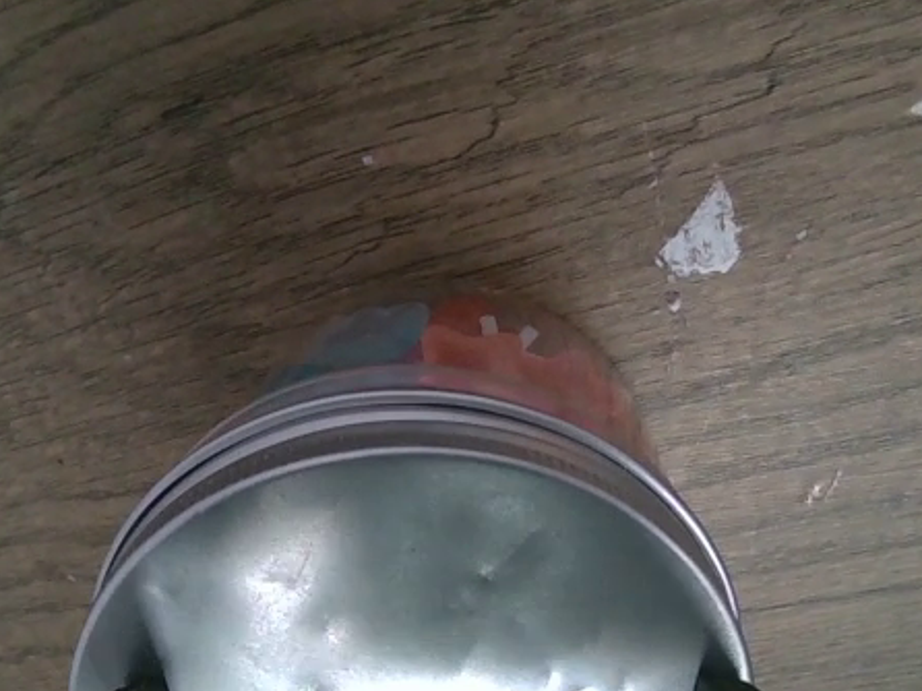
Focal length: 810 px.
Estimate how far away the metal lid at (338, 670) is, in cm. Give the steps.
True size: about 7.8 cm
Opposite edges: (75, 670), (747, 670)
Apparent size = 747 - 75 = 672 px
Distance = focal length * true size / apparent size = 810 * 7.8 / 672 = 9.4 cm
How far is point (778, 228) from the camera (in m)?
0.139
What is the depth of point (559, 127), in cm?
13.5
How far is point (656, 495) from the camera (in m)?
0.095
